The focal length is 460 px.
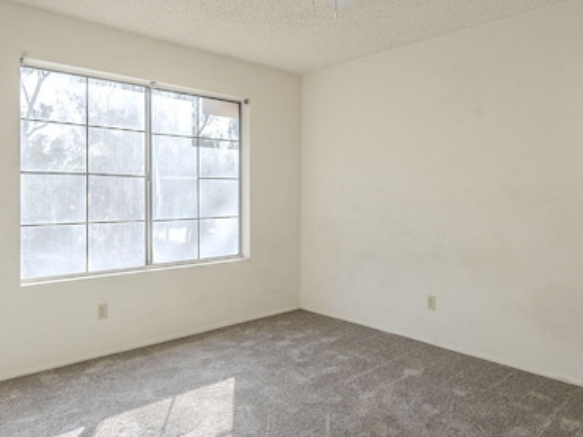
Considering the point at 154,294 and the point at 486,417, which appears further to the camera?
the point at 154,294

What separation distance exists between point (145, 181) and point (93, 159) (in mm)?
438

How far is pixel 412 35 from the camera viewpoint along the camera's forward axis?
354 centimetres

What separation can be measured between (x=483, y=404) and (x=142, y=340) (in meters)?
2.60

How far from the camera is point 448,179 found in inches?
140

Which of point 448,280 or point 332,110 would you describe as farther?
point 332,110

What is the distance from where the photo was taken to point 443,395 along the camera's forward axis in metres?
2.77

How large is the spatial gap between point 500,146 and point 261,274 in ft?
8.25

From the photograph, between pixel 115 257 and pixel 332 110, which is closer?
pixel 115 257

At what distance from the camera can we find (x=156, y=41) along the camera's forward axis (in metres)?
3.79

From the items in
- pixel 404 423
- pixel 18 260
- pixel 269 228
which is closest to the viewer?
pixel 404 423

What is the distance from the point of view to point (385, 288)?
4.06m

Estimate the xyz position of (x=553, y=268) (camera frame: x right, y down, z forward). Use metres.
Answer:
(1.79, 0.34, 2.97)

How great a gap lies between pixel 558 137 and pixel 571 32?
2.24 ft

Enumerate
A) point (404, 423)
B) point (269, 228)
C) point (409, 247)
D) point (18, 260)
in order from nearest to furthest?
point (404, 423) < point (18, 260) < point (409, 247) < point (269, 228)

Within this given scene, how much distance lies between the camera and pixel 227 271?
433 centimetres

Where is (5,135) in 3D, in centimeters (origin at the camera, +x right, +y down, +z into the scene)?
(-187, -55, 316)

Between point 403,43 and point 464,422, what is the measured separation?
2878mm

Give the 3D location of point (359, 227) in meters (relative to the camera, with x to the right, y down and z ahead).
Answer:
(0.65, 0.08, 4.28)

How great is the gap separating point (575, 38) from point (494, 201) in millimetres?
1201

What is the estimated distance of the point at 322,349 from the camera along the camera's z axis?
3.61m

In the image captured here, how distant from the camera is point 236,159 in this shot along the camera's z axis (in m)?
4.52

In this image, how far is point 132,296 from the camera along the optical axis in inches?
148
